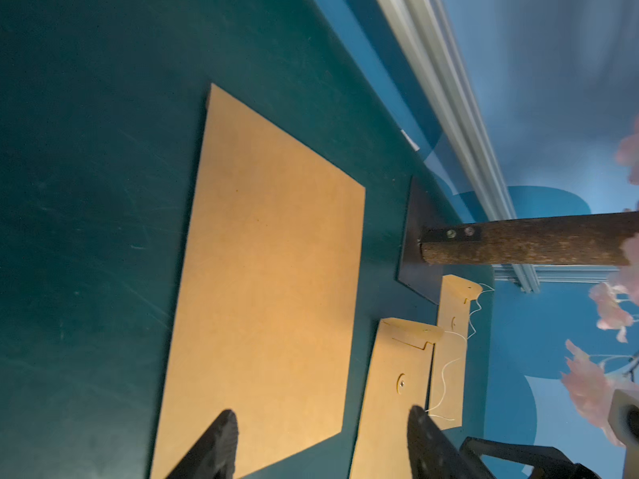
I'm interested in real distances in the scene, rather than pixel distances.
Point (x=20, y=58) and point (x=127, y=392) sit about 6 inches from each other.
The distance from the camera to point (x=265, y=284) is 8 inches.
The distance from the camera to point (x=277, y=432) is 8 inches.
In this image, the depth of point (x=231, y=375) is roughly 7 inches.
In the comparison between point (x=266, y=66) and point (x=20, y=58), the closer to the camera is point (x=20, y=58).
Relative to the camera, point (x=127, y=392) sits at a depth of 5 inches.
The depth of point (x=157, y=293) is 6 inches.
